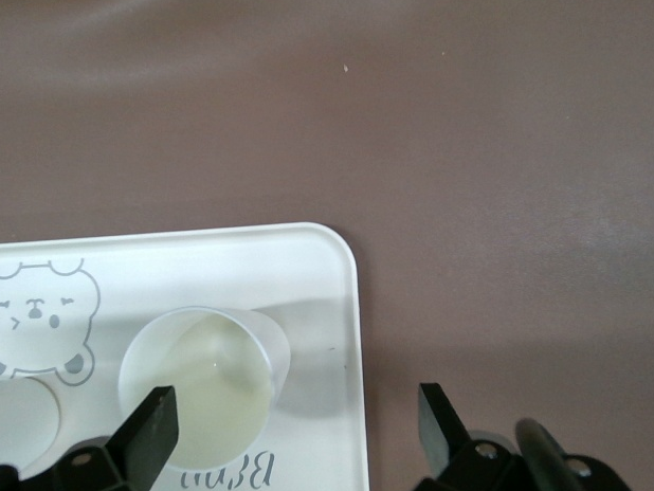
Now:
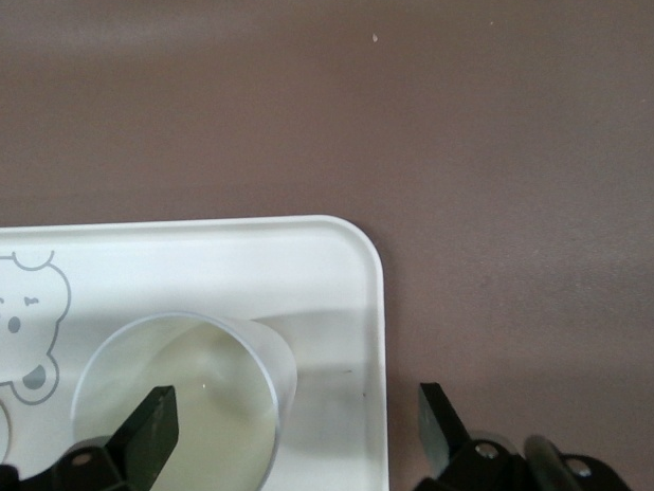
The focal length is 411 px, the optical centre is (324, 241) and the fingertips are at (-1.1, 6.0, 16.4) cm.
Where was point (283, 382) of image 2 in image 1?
[279, 360]
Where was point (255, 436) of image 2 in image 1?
[257, 404]
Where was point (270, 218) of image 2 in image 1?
[263, 226]
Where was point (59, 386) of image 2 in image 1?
[96, 370]
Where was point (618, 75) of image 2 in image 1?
[547, 96]
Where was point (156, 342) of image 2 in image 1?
[176, 331]
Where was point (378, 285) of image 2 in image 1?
[353, 278]
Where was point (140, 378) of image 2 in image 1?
[166, 358]
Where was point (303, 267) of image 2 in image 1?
[291, 265]
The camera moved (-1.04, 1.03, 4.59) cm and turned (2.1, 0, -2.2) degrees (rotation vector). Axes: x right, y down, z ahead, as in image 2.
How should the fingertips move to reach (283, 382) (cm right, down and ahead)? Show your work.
In image 1: (279, 360)
Lens distortion: small
Corrected for the turn = (279, 360) rotated by (-2.1, 0, 2.2) degrees = (274, 375)
Shift in x = 274 - 283 = -9 px, too small to triangulate
Estimated depth ≈ 17.9 cm
Right of the camera = (x - centre x) · depth / focal length = (283 - 324) · 17.9 / 411 = -1.8 cm
Down from the camera = (y - centre y) · depth / focal length = (382 - 241) · 17.9 / 411 = 6.1 cm
Offset = (right, down, depth) - fingertips = (-1.8, 6.1, 17.9) - (-1.1, 6.0, 16.4) = (-0.7, 0.1, 1.5) cm
Between the fingers? maybe
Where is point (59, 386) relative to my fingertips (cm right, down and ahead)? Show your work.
In image 1: (96, 370)
Lens distortion: small
Corrected for the turn = (96, 370) rotated by (-2.1, 0, 2.2) degrees = (88, 378)
Shift in x = 88 - 59 = 29 px
Pixels from centre = 88 - 324 = -236 px
Depth = (focal length · move right - pixels from centre · move ahead) / shift = (411 · (-1.04) - (-236) · 4.59) / 29 = (-427.44 - (-1083.24)) / 29 = 655.8 / 29 = 22.6 cm
Right of the camera ≈ -14.8 cm
Down from the camera ≈ 8.0 cm
Offset = (right, down, depth) - fingertips = (-14.8, 8.0, 22.6) - (-1.1, 6.0, 16.4) = (-13.7, 2.0, 6.2) cm
Between the fingers? no
